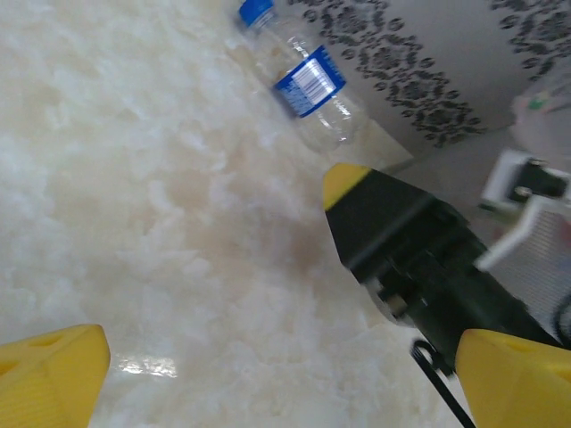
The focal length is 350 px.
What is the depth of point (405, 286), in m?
0.197
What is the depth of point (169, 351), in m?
0.247
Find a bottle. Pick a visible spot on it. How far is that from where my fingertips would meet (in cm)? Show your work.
Where the fingertips would meet: pixel (282, 344), depth ~ 9.4 cm
Bottle: pixel (296, 64), depth ~ 31.6 cm
Forward = object depth - fingertip depth = 31.6 - 9.4 = 22.2 cm
Right of the fingertips ~ 1.5 cm
Down from the fingertips ~ -17.2 cm
Total distance = sqrt(forward**2 + right**2 + down**2) = sqrt(22.2**2 + 1.5**2 + (-17.2)**2) = 28.1 cm
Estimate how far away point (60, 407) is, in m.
0.075
